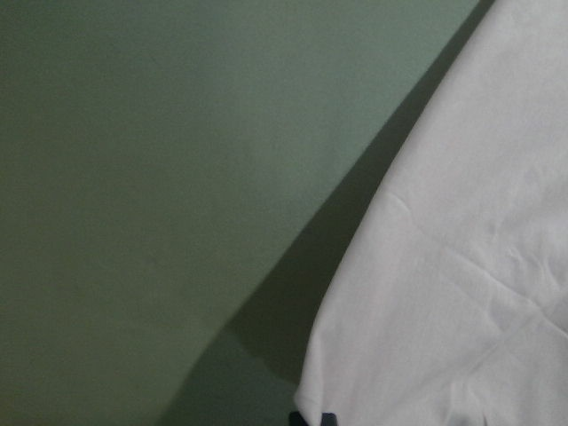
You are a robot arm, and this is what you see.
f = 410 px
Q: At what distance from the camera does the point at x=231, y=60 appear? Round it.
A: The depth is 20 cm.
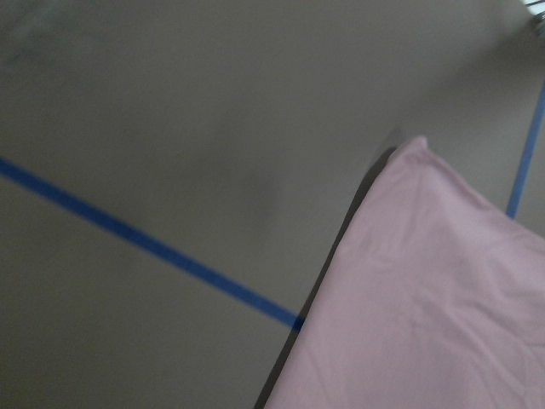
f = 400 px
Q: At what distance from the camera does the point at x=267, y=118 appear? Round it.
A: The depth is 30 cm.
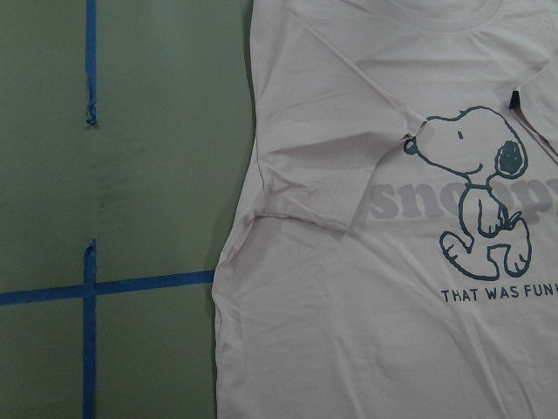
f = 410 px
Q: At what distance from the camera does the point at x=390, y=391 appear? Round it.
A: The depth is 33 cm.
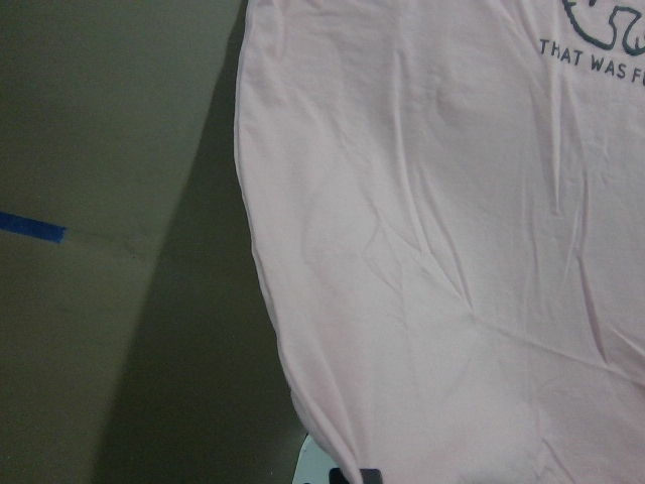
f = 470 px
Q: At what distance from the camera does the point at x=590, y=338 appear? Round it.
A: The depth is 32 cm.
